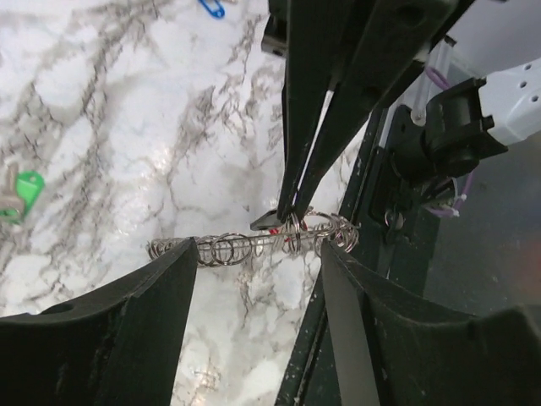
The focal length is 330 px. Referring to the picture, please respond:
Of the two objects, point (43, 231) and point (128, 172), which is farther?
point (128, 172)

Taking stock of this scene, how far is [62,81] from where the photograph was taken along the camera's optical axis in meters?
0.332

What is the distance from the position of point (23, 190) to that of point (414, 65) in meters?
0.327

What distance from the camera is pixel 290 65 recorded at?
0.413 feet

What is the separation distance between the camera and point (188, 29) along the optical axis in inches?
15.95

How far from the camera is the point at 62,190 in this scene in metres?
0.307

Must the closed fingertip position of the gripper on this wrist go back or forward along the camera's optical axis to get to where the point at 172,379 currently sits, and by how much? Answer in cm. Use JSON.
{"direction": "back", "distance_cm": 3.9}

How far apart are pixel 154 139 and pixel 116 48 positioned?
11.4 centimetres

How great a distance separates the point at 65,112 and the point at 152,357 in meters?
0.323

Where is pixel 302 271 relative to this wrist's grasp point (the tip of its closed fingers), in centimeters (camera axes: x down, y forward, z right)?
(5.5, 22.8, 4.0)

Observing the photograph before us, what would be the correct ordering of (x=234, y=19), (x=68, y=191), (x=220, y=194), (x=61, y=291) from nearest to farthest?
(x=61, y=291), (x=68, y=191), (x=220, y=194), (x=234, y=19)

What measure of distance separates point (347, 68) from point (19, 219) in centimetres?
30.6

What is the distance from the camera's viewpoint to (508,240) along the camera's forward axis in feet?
1.711

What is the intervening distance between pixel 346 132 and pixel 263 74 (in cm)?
32.3

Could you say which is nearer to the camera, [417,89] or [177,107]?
[177,107]

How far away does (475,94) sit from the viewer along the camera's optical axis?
34.0 centimetres

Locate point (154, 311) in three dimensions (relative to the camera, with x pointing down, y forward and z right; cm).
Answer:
(2.9, 9.1, -3.3)

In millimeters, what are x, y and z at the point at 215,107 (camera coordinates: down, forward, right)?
(-117, 390, -67)

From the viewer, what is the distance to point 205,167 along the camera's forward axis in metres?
0.367

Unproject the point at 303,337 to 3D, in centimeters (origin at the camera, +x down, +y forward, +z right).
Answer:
(14.1, 35.9, 3.3)

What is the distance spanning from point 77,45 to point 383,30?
14.30 inches

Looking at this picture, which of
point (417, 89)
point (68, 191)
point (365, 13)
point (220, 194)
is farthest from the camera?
point (417, 89)

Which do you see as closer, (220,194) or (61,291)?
(61,291)

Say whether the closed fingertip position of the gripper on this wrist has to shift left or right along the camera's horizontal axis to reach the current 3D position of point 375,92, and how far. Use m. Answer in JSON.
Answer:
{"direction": "right", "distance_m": 0.046}

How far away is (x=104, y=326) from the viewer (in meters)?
0.065

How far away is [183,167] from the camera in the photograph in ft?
1.170

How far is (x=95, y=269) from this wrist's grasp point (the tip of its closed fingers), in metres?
0.221
